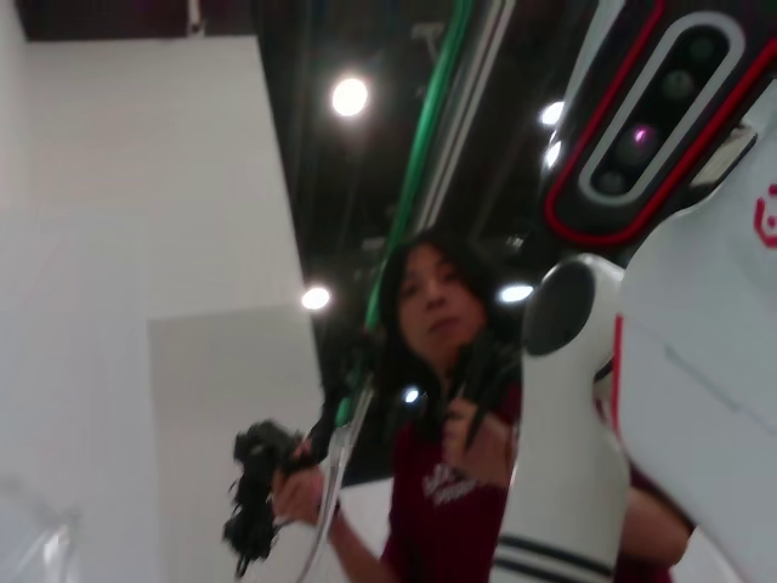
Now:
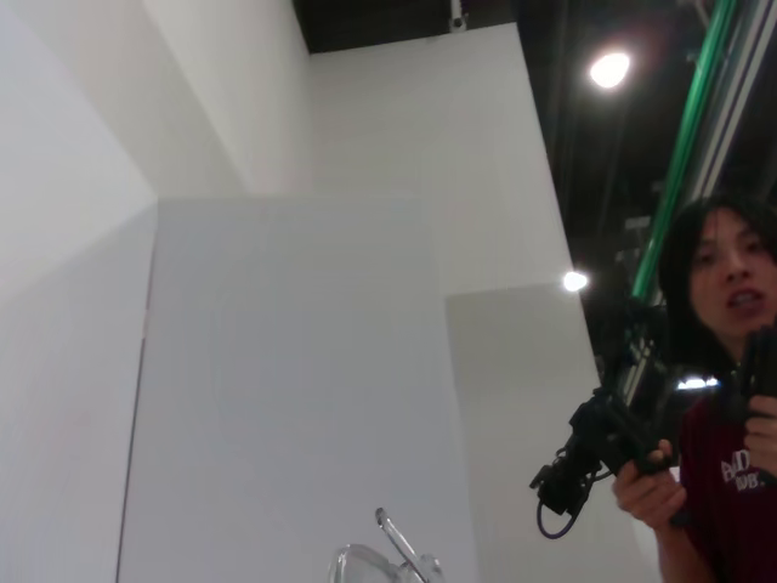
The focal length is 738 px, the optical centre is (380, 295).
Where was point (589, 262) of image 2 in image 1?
[328, 281]
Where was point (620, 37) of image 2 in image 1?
[359, 66]
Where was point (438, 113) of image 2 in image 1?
[173, 122]
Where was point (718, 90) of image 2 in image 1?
[442, 128]
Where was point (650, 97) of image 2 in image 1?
[385, 127]
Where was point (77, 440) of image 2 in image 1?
out of view
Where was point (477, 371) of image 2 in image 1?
[204, 393]
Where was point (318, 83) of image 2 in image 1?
[36, 74]
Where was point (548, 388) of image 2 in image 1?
[275, 409]
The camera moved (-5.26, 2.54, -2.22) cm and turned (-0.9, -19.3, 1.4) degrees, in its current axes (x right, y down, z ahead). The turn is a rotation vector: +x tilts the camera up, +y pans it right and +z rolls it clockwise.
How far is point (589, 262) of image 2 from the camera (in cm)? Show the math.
Same point in image 1: (328, 281)
Lens distortion: small
Corrected for the turn = (328, 281) rotated by (0.9, 19.3, -1.4) degrees = (581, 267)
Shift in x = 581 - 589 = -8 px, too small to triangulate
Estimated depth: about 686.8 cm
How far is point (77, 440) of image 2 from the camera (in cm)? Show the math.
Same point in image 1: out of view, so can't triangulate
Estimated depth: about 79.4 cm
